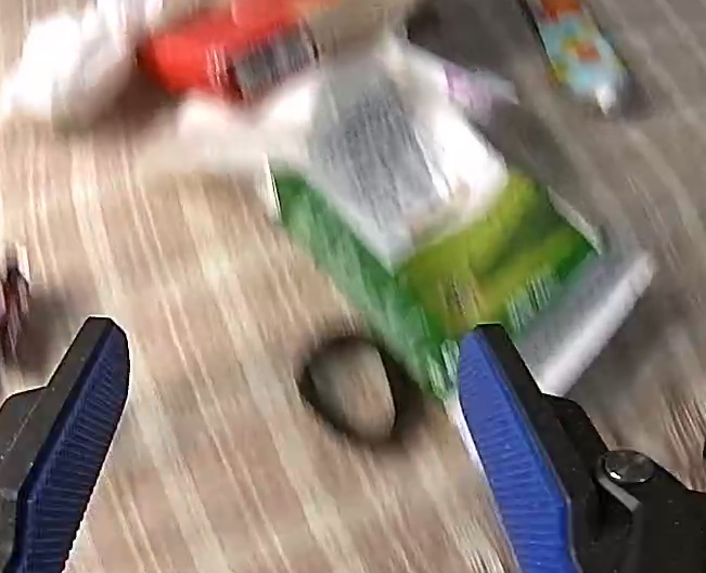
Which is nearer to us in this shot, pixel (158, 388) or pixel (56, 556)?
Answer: pixel (56, 556)
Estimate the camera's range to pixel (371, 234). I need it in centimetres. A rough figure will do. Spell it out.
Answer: twenty-two centimetres
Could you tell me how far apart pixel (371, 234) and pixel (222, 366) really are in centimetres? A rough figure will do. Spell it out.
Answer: seven centimetres
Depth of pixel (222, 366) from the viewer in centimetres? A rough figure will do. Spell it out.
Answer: twenty-three centimetres
